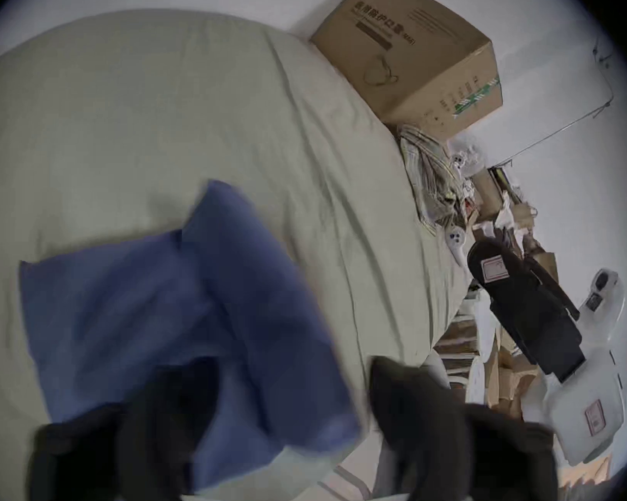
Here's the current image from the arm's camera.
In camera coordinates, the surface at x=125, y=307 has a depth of 4.2 in.
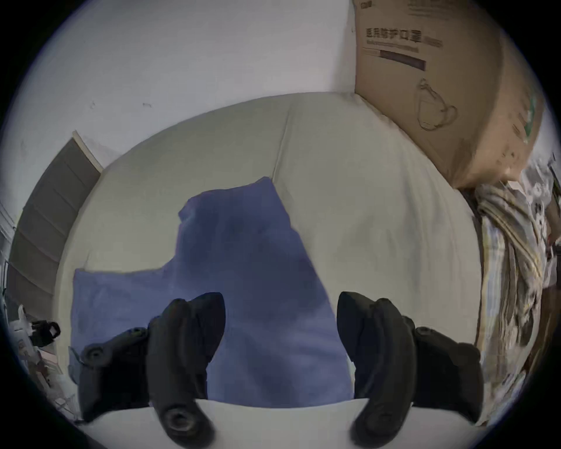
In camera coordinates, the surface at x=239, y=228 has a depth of 8.4 in.
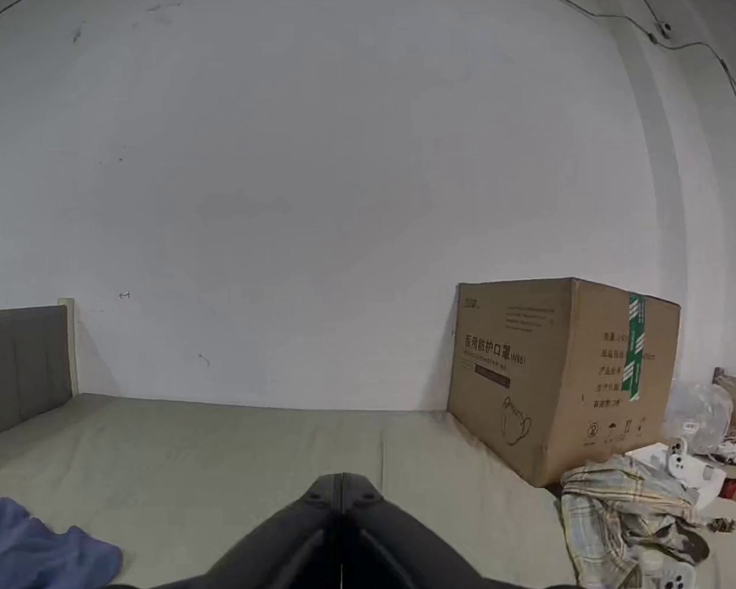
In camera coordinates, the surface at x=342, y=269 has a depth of 45.3 in.
